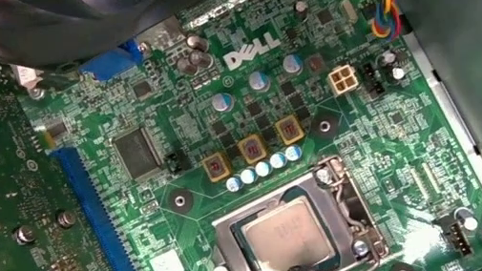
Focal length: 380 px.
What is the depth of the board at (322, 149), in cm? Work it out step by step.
Actual size ≈ 16.0 cm
Opposite edges: (129, 253), (432, 91)
Size in the image = √((432 − 129)² + (253 − 91)²) = 344 px
Distance = focal length × actual size ÷ size in the image = 380 × 16.0 ÷ 344 = 17.7 cm
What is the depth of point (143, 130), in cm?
17.7
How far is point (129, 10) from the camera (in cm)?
12.3
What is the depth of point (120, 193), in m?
0.18
